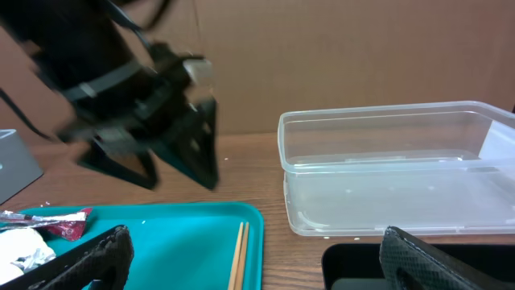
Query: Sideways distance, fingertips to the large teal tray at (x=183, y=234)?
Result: Roughly 100 mm to the left for the large teal tray at (x=183, y=234).
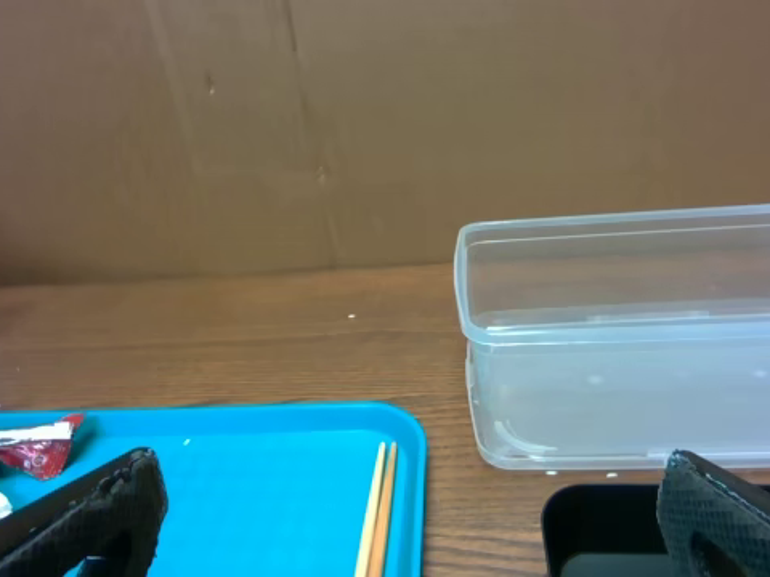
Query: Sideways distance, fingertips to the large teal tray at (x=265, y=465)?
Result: Roughly 100 mm to the left for the large teal tray at (x=265, y=465).
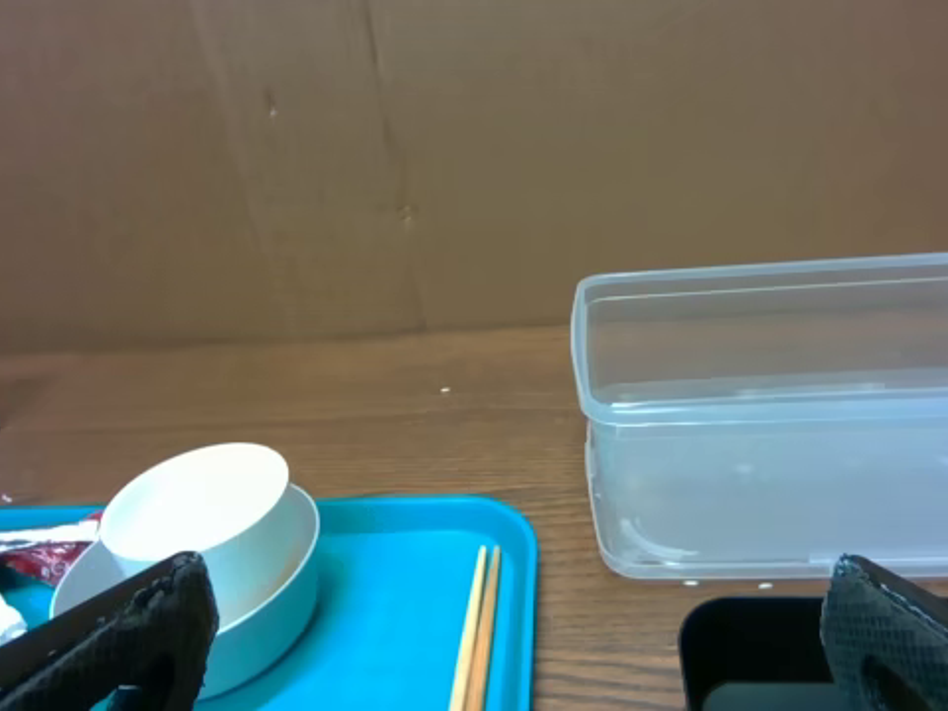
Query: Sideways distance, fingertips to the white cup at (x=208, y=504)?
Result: Roughly 139 mm to the left for the white cup at (x=208, y=504).
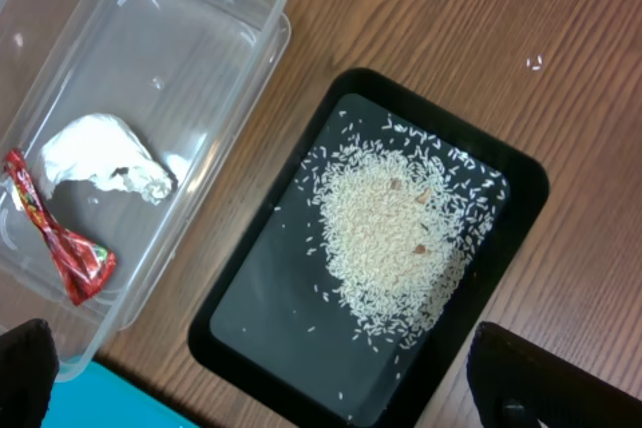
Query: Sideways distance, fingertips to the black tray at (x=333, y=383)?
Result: Roughly 62 mm to the right for the black tray at (x=333, y=383).
